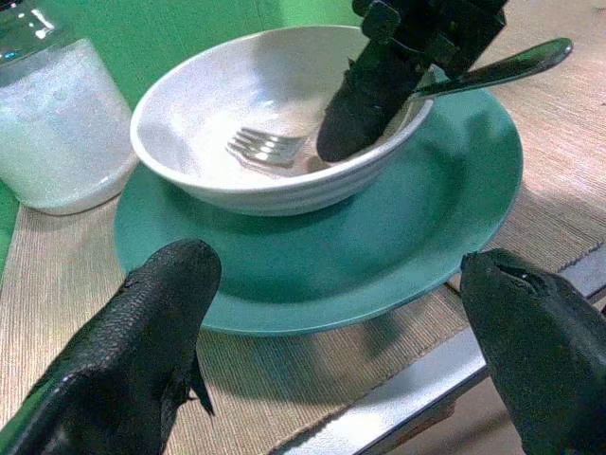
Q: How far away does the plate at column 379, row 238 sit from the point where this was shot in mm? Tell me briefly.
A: It's 193 millimetres away.
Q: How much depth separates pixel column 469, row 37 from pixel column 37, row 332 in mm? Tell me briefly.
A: Approximately 74 millimetres.
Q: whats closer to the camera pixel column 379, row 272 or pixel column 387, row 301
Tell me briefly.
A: That's pixel column 387, row 301.
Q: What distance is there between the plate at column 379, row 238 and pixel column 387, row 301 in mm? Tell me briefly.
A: roughly 50 millimetres
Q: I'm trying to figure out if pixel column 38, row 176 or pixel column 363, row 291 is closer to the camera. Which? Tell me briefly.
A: Pixel column 363, row 291, I think.
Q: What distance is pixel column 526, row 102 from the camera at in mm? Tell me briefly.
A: It's 255 millimetres away.
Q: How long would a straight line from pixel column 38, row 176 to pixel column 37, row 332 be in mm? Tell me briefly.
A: That's roughly 108 millimetres.
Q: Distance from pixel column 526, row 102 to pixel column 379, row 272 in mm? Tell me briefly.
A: Close to 171 millimetres.
